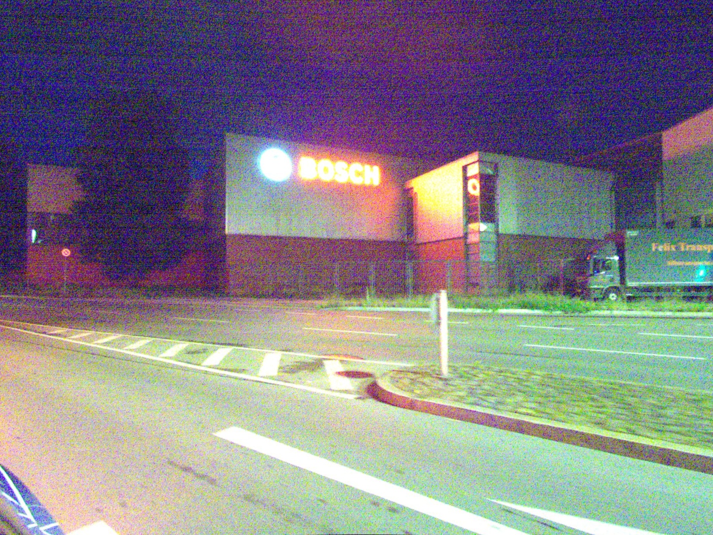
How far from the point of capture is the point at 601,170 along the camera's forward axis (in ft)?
122

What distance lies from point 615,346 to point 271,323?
921cm

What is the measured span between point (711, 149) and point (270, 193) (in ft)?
95.9

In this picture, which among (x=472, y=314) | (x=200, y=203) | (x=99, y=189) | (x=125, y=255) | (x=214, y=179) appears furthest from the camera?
(x=200, y=203)

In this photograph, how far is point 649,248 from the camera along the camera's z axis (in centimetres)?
2220

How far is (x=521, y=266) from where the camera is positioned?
3095cm

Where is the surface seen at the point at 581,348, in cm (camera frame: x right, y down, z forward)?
(437, 154, 856)

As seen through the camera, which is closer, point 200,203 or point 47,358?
point 47,358

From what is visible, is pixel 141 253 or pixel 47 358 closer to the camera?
pixel 47 358

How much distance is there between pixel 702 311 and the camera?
16688mm

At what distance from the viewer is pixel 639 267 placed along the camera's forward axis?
22.2 metres

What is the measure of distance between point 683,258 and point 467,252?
12.5 metres

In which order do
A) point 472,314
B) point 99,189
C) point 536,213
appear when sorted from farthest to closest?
point 99,189 > point 536,213 > point 472,314

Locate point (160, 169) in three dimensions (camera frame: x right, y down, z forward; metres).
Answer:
(-16.09, -7.83, 36.91)

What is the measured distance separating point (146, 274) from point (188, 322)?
1331 inches

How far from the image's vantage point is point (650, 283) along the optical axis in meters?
22.2

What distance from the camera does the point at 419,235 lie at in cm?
3627

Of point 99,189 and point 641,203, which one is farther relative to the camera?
point 99,189

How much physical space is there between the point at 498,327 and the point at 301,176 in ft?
83.8

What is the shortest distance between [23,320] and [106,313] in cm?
276

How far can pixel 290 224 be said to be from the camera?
34.5 meters

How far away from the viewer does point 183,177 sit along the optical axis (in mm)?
38306

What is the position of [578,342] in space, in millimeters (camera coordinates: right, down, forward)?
(4702, 1541, 9343)
